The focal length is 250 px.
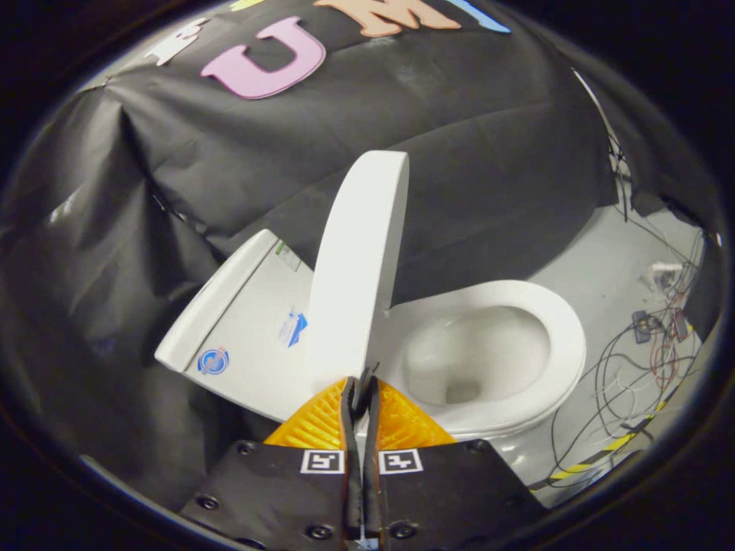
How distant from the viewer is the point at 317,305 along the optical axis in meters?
0.13

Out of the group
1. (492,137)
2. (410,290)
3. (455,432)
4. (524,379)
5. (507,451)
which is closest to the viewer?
(455,432)

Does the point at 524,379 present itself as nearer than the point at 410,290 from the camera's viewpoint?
Yes

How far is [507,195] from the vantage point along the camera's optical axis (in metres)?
0.62

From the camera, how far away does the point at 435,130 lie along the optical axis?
1.668ft

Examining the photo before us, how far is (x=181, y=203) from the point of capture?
53.7 centimetres

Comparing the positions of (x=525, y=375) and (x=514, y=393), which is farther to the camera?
(x=525, y=375)

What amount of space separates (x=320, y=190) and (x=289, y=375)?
0.50 meters

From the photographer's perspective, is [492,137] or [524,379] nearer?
[524,379]

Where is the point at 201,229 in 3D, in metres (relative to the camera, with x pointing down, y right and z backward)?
(-0.154, -0.469, -0.592)

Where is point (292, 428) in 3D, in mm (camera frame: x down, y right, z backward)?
(72, -31, -82)

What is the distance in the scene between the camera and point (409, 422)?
8.9 cm

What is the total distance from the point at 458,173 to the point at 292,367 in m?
0.64

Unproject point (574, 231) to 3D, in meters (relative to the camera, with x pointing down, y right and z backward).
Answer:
(-0.212, 0.820, -0.729)

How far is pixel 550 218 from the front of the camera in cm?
68.2

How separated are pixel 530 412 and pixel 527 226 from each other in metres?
0.68

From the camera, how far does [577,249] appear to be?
77.3 cm

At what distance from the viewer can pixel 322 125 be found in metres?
0.49

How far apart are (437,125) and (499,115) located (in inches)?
7.79

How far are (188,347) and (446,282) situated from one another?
0.72 meters

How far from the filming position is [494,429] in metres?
0.23

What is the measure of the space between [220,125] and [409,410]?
72.7cm

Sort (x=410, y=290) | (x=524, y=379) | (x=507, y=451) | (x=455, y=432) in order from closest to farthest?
1. (x=455, y=432)
2. (x=524, y=379)
3. (x=507, y=451)
4. (x=410, y=290)
